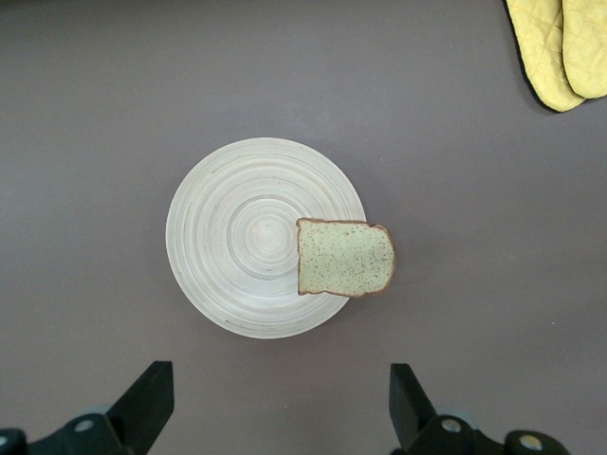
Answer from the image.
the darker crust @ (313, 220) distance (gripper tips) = 39.0cm
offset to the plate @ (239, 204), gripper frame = left: 9.3cm, up: 6.9cm, forward: 40.5cm
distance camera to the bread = 52.6cm
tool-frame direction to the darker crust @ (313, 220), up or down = up
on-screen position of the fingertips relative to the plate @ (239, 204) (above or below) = below
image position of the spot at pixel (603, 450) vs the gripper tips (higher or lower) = lower
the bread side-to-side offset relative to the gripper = right: 6.7cm
